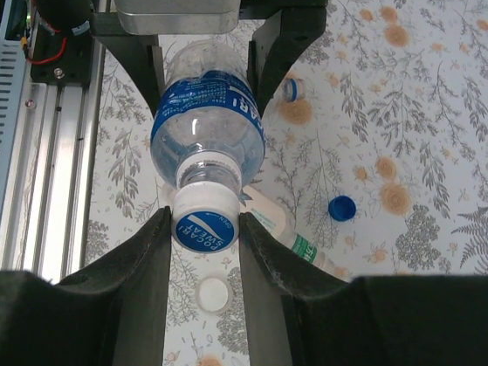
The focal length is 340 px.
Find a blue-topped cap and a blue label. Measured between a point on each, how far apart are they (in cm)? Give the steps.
Blue-topped cap: pixel (341, 206), depth ≈ 42.3 cm
Blue label: pixel (203, 231), depth ≈ 11.8 cm
Offset across the image ≈ 16.6 cm
Depth offset = 42.3 - 11.8 = 30.5 cm
Distance = sqrt(offset across the image^2 + depth offset^2) = sqrt(16.6^2 + 30.5^2) = 34.7 cm
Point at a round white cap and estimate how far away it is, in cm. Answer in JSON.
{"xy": [213, 293], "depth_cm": 4.2}
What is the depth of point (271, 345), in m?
0.03
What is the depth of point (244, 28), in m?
0.49
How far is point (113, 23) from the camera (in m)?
0.16
